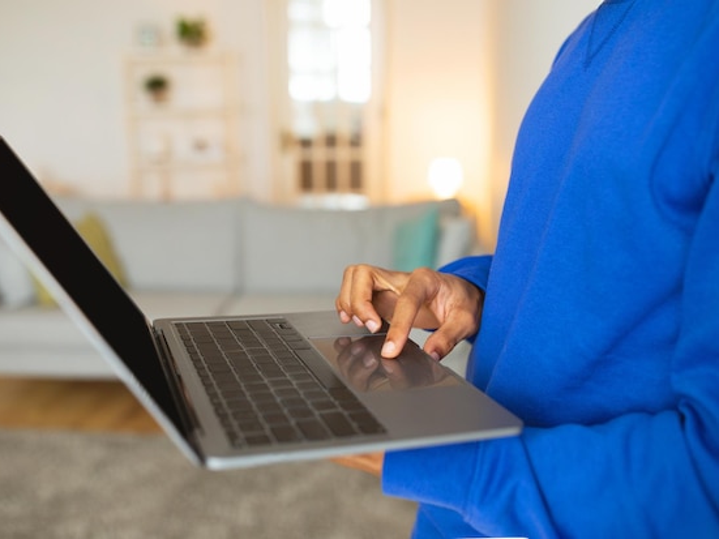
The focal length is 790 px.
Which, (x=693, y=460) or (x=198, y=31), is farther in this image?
(x=198, y=31)

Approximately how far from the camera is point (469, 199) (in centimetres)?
588

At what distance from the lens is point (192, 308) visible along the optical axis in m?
3.28

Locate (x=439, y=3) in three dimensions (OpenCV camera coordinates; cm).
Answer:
(57, -192, 571)

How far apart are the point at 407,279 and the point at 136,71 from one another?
18.1ft

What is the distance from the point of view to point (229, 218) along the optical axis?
146 inches

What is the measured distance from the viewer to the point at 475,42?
226 inches

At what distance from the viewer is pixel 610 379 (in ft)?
2.04

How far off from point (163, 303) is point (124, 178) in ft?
9.49

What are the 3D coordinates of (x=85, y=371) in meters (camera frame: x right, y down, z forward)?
(-1.14, 0.42, 3.27)

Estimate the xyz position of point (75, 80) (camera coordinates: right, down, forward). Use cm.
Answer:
(-210, -140, 579)

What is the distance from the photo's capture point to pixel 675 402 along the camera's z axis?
587 millimetres

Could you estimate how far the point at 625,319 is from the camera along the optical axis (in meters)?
0.59

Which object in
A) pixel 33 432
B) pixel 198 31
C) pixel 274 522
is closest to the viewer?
pixel 274 522

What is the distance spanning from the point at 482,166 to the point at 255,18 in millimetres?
1981

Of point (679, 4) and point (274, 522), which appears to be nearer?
point (679, 4)

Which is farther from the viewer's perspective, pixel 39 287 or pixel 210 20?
pixel 210 20

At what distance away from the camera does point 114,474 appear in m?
2.65

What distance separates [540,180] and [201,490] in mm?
2105

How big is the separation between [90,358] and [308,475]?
1.17m

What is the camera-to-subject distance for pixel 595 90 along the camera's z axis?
2.02 feet

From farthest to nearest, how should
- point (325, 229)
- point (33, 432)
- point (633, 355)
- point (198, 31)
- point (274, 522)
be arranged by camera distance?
point (198, 31)
point (325, 229)
point (33, 432)
point (274, 522)
point (633, 355)

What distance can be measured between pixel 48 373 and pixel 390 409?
303 centimetres
